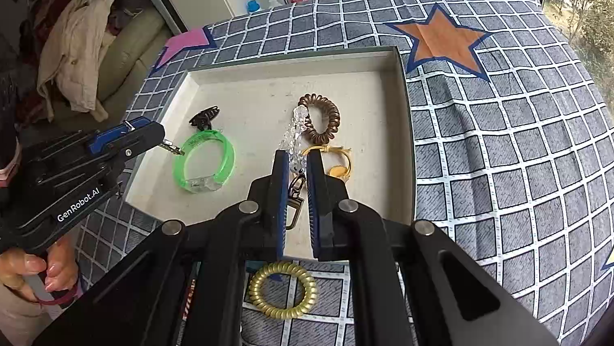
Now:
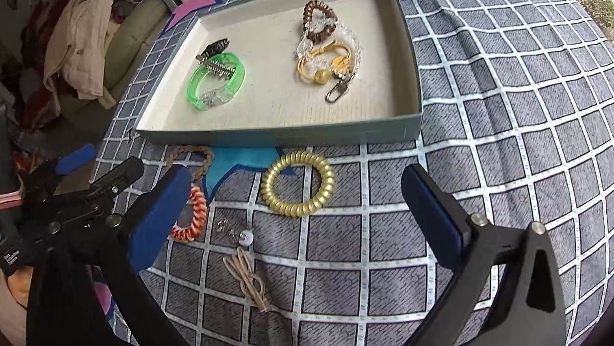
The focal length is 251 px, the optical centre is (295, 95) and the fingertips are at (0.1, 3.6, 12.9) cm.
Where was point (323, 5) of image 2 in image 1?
[321, 99]
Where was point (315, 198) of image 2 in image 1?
[298, 308]
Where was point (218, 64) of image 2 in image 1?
[206, 142]
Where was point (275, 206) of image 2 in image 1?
[262, 307]
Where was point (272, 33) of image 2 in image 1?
[267, 106]
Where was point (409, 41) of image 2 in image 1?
[412, 152]
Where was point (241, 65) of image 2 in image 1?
[231, 148]
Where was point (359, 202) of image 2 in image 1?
[337, 314]
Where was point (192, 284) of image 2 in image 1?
out of view
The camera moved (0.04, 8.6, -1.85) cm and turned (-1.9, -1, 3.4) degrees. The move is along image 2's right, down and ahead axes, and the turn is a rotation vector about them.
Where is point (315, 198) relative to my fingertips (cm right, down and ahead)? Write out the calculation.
In image 1: (298, 308)
Lens distortion: too large to triangulate
Depth ≈ 16.3 cm
Right of the camera ≈ 1.4 cm
Down from the camera ≈ 7.2 cm
Offset = (right, down, depth) - fingertips = (1.4, 7.2, 16.3) - (0.1, 3.6, 12.9) = (1.3, 3.6, 3.4) cm
Between the fingers? no
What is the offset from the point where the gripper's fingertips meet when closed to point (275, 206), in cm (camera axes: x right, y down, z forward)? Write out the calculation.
In image 1: (262, 307)
Lens distortion: too large to triangulate
Depth ≈ 16.9 cm
Right of the camera ≈ -1.4 cm
Down from the camera ≈ 8.1 cm
Offset = (right, down, depth) - fingertips = (-1.4, 8.1, 16.9) - (0.1, 3.6, 12.9) = (-1.5, 4.5, 4.0) cm
Between the fingers? no
